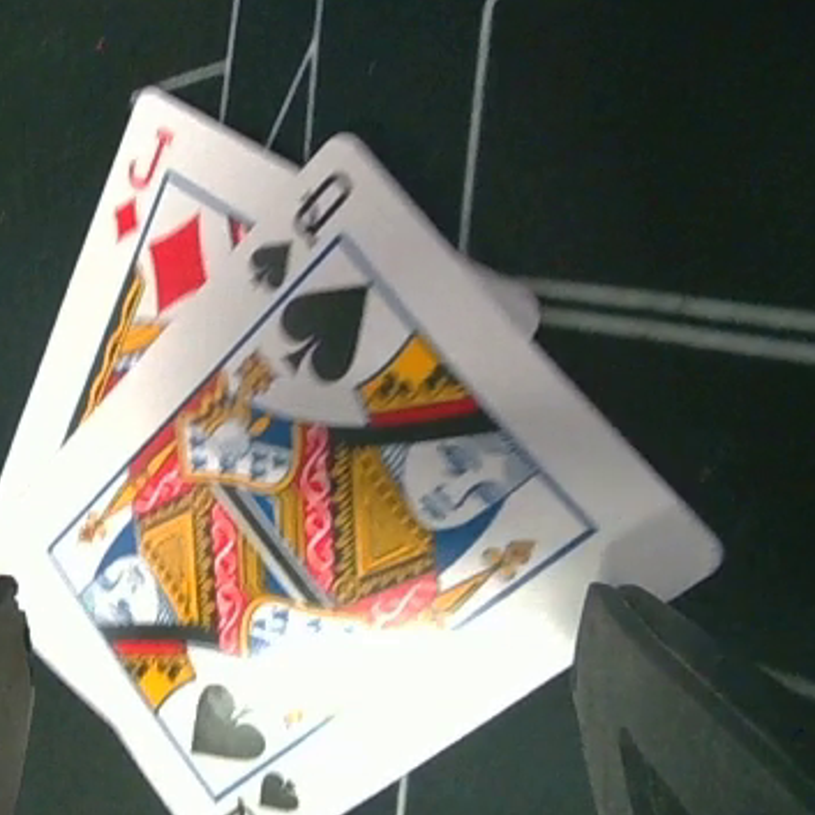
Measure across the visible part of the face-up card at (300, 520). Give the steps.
True size ~ 6.1 cm
Edge pixels: (150, 354), (481, 721)
Size in the image = sqrt((481 - 150)**2 + (721 - 354)**2) = 494 px
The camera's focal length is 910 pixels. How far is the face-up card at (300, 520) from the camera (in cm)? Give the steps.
Distance from the camera = focal length * true size / size in the image = 910 * 6.1 / 494 = 11.2 cm
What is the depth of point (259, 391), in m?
0.114
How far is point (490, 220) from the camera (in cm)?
9.9
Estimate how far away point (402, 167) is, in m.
0.104
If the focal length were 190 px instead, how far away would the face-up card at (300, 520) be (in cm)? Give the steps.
Distance from the camera = focal length * true size / size in the image = 190 * 6.1 / 494 = 2.3 cm
